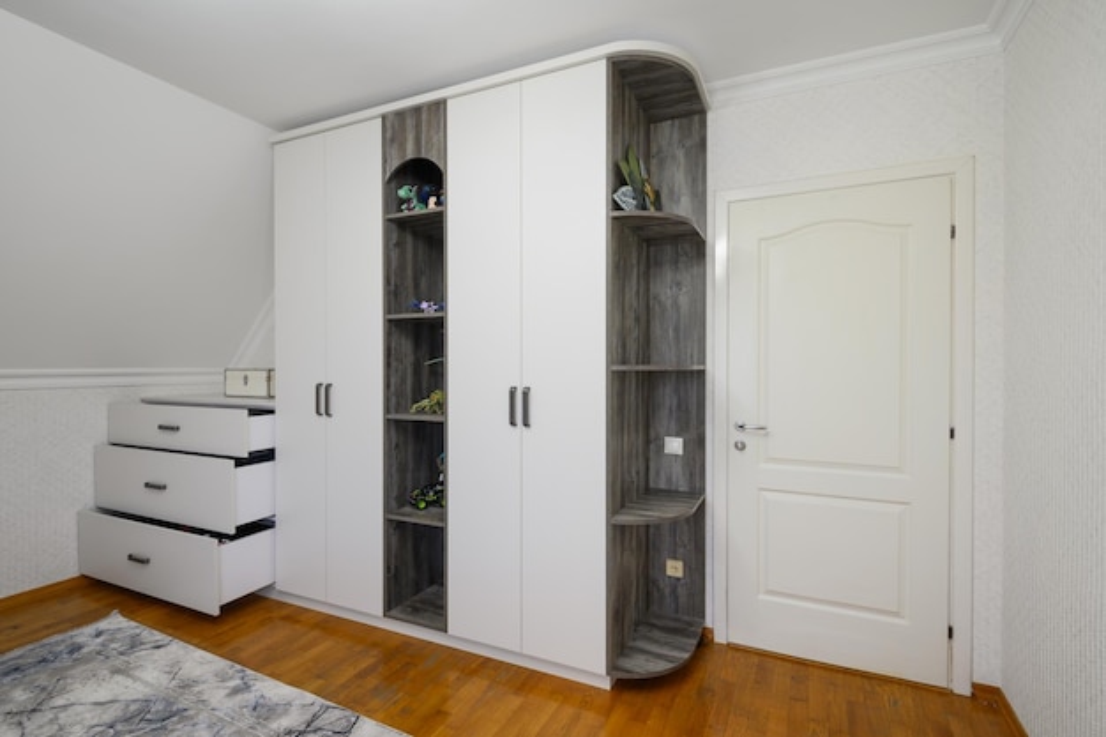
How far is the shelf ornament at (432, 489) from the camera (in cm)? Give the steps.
Edge pixels: (441, 453), (440, 508)
True size ≈ 27.0 cm
Apparent size = √((441 − 440)² + (508 − 453)²) = 55 px
Focal length ≈ 540 px
Depth = focal length × true size ÷ apparent size = 540 × 27.0 ÷ 55 = 265.1 cm
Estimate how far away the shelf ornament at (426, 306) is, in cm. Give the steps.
Edge pixels: (411, 306), (445, 307)
True size ≈ 15.9 cm
Apparent size = √((445 − 411)² + (307 − 306)²) = 34 px
Depth = focal length × true size ÷ apparent size = 540 × 15.9 ÷ 34 = 252.5 cm
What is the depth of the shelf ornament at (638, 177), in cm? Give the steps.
Edge pixels: (627, 145), (656, 211)
True size ≈ 29.0 cm
Apparent size = √((656 − 627)² + (211 − 145)²) = 72 px
Depth = focal length × true size ÷ apparent size = 540 × 29.0 ÷ 72 = 217.5 cm
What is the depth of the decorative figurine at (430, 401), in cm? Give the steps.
Edge pixels: (410, 407), (445, 407)
True size ≈ 16.5 cm
Apparent size = 445 − 410 = 35 px
Depth = focal length × true size ÷ apparent size = 540 × 16.5 ÷ 35 = 254.6 cm
